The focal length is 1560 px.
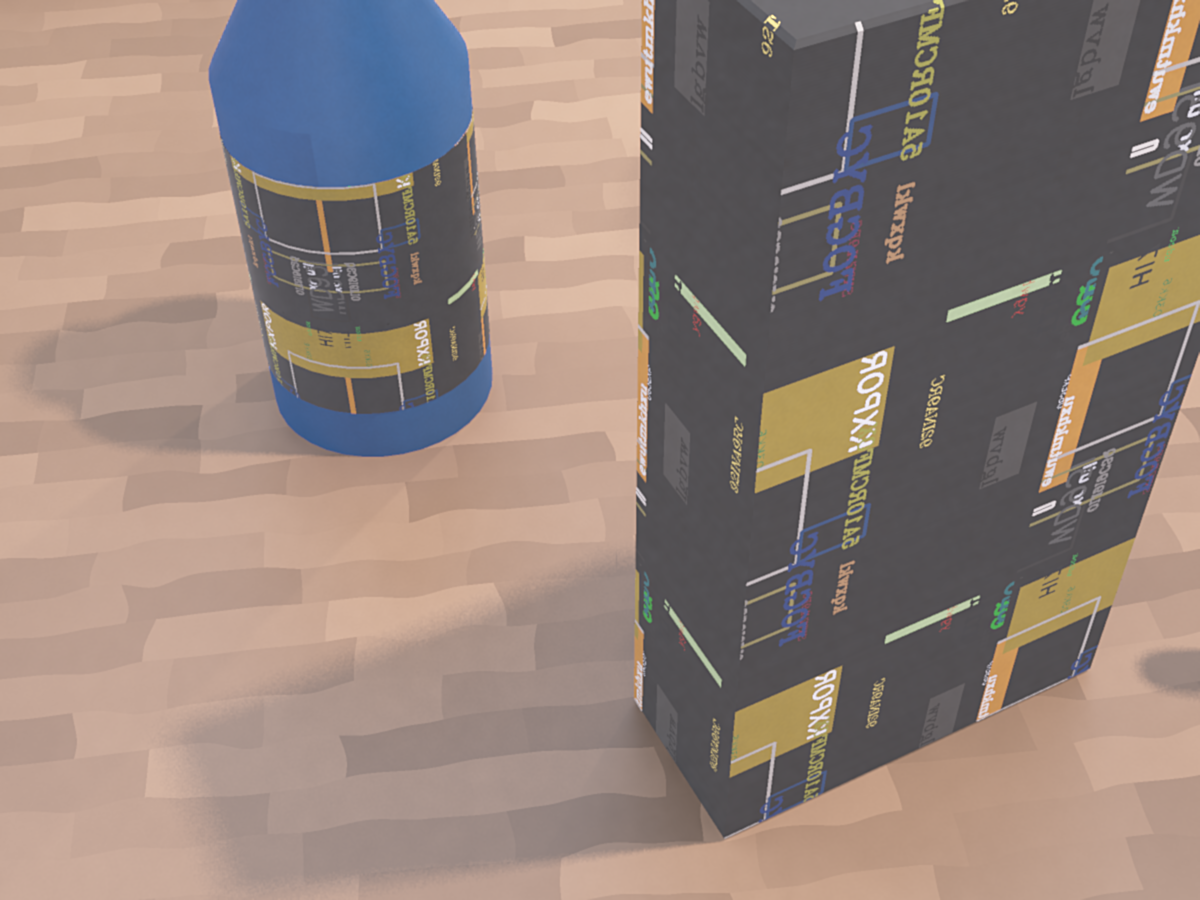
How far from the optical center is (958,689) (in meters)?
0.319

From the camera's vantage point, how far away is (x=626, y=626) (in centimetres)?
35.4

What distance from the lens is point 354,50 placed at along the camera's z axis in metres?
0.323

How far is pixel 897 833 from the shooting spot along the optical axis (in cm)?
31.5

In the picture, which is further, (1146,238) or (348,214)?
(348,214)

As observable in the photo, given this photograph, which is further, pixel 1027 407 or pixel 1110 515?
pixel 1110 515

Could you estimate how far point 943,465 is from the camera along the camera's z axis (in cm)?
26.3

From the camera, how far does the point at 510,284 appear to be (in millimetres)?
442

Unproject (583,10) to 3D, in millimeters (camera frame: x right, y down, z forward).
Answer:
(-6, -155, 551)

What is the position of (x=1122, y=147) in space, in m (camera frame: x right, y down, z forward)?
(0.077, -0.045, 0.230)

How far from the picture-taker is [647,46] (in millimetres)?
225

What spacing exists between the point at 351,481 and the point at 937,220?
0.202 m

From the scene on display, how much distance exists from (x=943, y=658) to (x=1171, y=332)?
0.079 meters

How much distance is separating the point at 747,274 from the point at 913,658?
0.112m

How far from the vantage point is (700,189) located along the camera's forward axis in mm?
225

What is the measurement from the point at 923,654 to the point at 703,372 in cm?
9.0

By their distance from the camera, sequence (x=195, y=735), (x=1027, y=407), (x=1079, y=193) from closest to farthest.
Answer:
(x=1079, y=193)
(x=1027, y=407)
(x=195, y=735)

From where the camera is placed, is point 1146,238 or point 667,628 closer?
point 1146,238

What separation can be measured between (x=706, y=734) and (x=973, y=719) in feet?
0.216

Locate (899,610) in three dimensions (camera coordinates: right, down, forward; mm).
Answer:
(55, 30, 287)

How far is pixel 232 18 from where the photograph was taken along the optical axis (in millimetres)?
334

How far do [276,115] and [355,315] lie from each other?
0.173ft

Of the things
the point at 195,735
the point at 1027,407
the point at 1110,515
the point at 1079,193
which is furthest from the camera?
the point at 195,735
